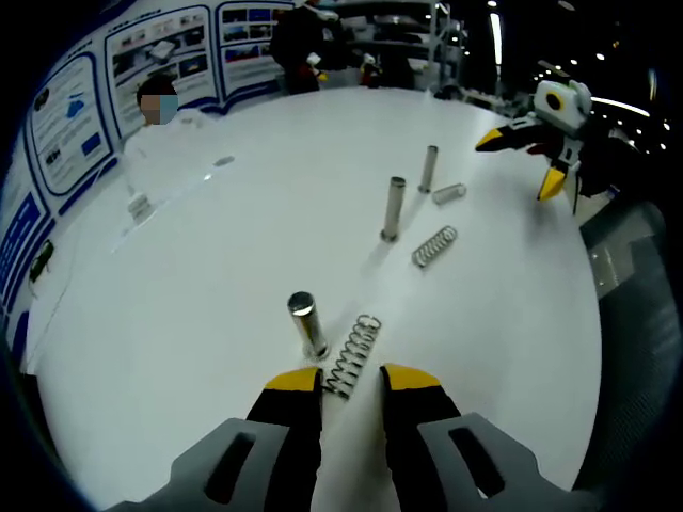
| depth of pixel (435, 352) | 13 cm |
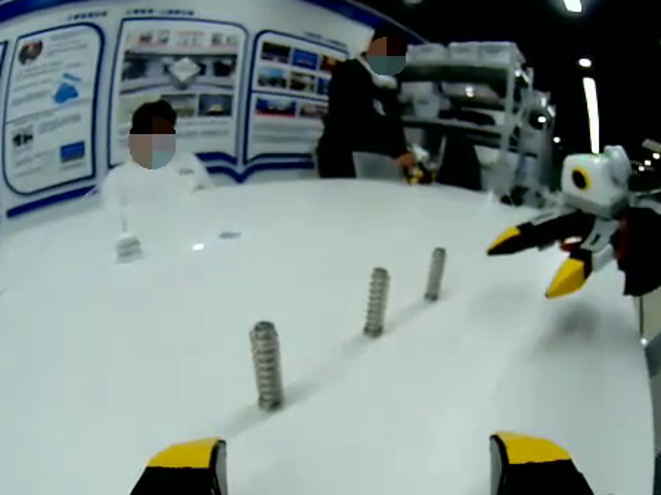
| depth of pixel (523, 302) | 33 cm |
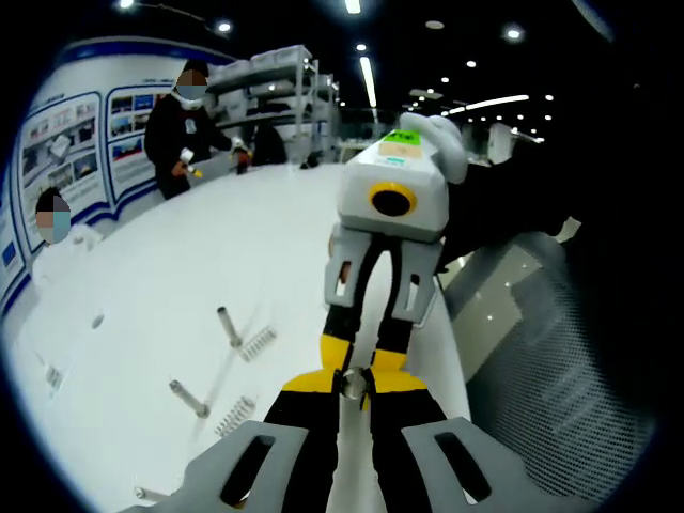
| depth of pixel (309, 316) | 29 cm |
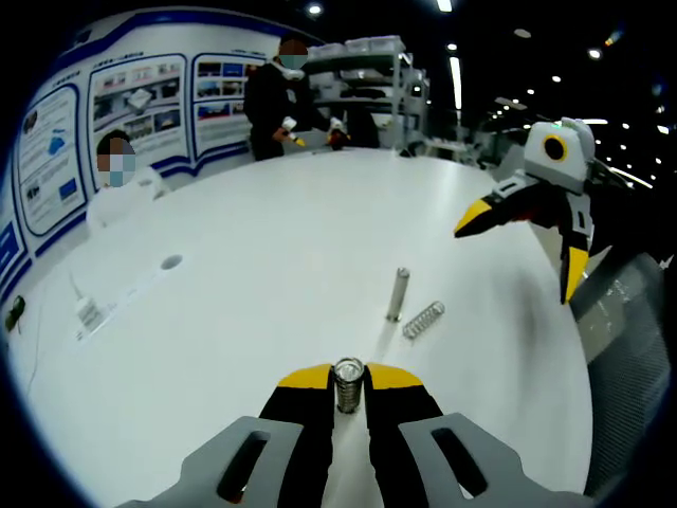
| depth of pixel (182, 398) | 12 cm |
